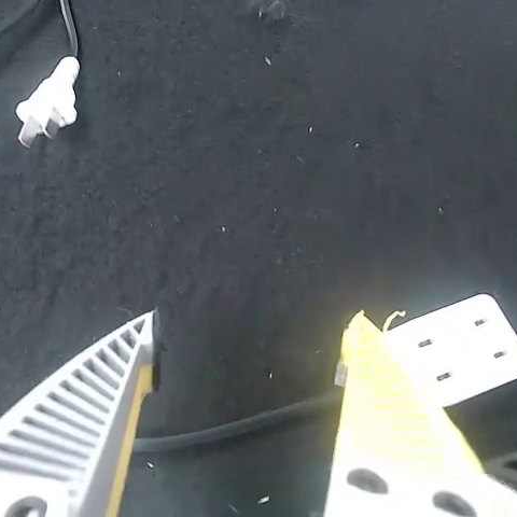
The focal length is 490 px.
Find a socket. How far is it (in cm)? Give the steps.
Pixel: (458, 350)
Endpoints: (443, 308), (478, 394)
Apparent size = √((478 − 443)² + (394 − 308)²) = 93 px
True size ≈ 3.0 cm
Depth = focal length × true size / apparent size = 490 × 3.0 / 93 = 15.8 cm
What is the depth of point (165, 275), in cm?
19.3
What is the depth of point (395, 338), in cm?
17.0
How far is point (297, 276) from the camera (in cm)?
19.7
